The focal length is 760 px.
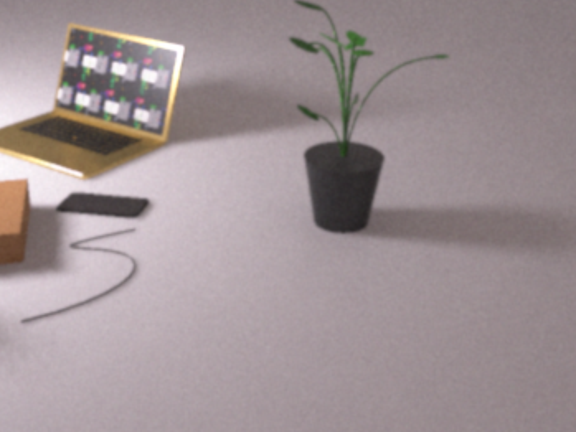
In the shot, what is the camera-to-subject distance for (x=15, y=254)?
127.6cm

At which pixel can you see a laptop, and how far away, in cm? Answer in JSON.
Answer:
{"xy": [98, 106], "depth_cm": 182.6}

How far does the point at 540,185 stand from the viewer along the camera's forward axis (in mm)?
1577

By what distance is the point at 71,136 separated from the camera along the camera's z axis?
1749 mm

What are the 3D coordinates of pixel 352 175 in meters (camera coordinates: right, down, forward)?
(0.111, -0.069, 1.306)

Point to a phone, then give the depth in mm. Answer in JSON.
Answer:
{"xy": [103, 205], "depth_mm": 1453}

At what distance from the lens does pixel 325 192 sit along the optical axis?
1.337 metres

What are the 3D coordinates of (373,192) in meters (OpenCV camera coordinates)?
(0.154, -0.043, 1.360)

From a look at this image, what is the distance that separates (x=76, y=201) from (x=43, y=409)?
1.831ft

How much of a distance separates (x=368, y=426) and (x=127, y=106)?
1081 millimetres

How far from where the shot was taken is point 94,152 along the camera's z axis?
1667mm

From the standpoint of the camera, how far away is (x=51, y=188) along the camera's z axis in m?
1.533

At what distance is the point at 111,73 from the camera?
5.910 feet

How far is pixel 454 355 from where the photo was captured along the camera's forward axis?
3.498 ft
